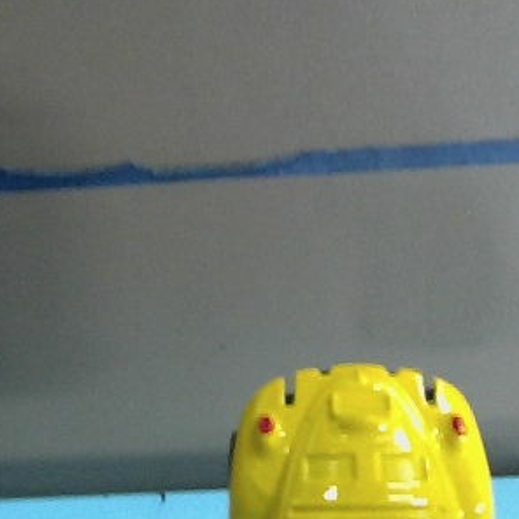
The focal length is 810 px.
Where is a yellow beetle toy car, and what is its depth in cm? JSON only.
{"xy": [362, 483], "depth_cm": 13.9}
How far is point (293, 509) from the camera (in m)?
0.138
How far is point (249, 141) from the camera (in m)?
0.295
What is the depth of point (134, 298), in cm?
30.5
